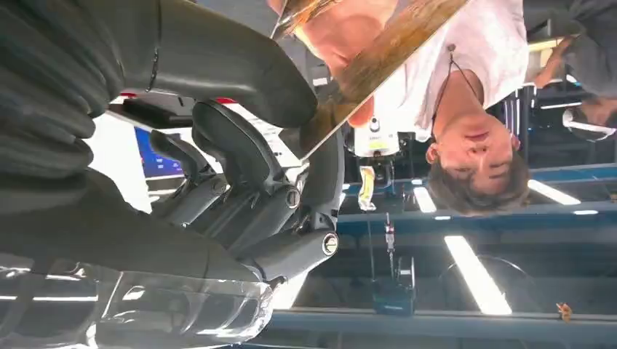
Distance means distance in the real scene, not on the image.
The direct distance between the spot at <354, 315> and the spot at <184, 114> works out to 1.80 meters.
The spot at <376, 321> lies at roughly 2.20 meters from the camera.
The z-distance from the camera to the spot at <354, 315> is 2.25 meters.
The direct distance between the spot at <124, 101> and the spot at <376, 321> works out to 2.02 meters.
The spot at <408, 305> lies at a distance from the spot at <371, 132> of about 1.11 meters.
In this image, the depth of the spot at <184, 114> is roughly 1.23 meters.
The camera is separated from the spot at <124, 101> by 1.18 meters.
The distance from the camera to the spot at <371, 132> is 1.96 meters.
